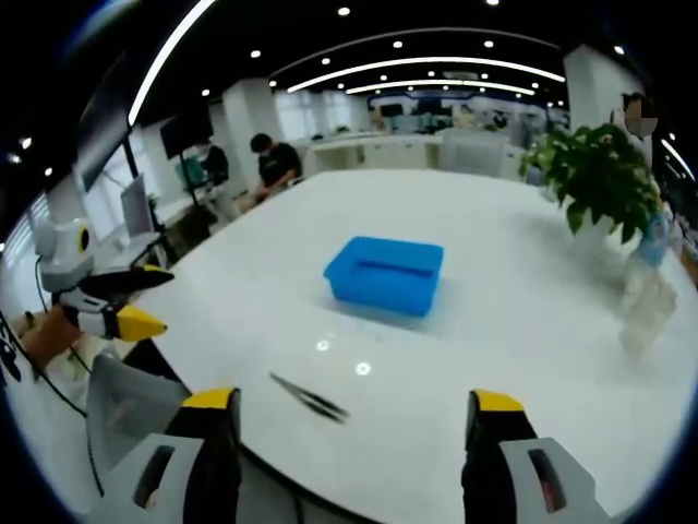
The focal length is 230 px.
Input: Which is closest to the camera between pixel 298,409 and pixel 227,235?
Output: pixel 298,409
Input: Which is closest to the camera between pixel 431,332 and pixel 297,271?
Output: pixel 431,332
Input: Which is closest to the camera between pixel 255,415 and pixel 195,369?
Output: pixel 255,415
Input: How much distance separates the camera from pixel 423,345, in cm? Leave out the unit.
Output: 29.0
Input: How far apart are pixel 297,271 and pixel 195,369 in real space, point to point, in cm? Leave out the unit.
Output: 28.2
